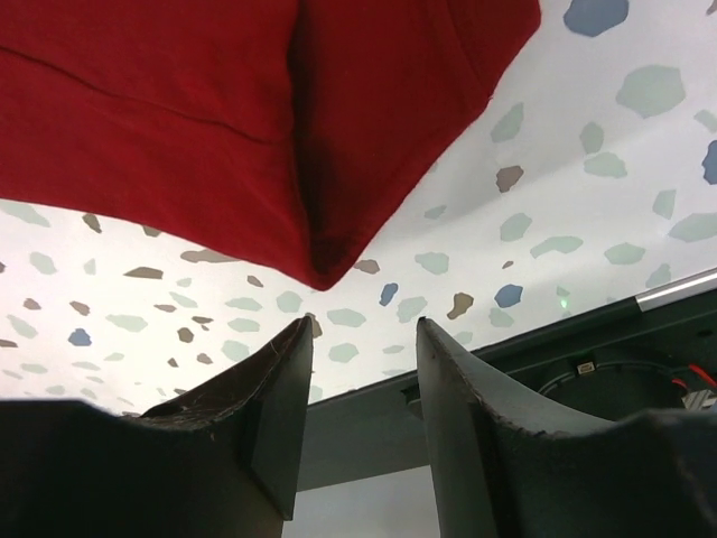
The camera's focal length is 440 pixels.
> am i right that the surface at (375, 446) is further from camera than the surface at (233, 56)
Reply YES or NO.
YES
> Farther one, the surface at (486, 121) or the surface at (700, 314)?
surface at (700, 314)
> Along the viewing direction, how far away is the surface at (533, 269) in mm? Just the number.
184
> Estimate depth: the surface at (180, 271). Answer in mm. Just the number.
194
> In this picture, how far from the camera is the surface at (5, 260) in mm? Just the number.
193
> Distance between the surface at (233, 56) and the surface at (486, 121) please
Answer in mm. Just the number.
76
